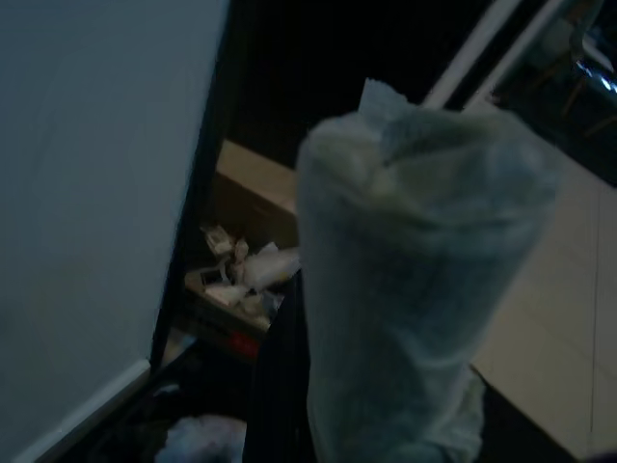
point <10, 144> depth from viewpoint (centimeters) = 19.2
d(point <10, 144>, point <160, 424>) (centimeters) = 51.7
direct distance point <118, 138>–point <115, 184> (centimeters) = 4.1
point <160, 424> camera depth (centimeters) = 57.7
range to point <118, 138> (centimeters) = 24.5
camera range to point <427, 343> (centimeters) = 6.4
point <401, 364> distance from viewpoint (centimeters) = 6.4
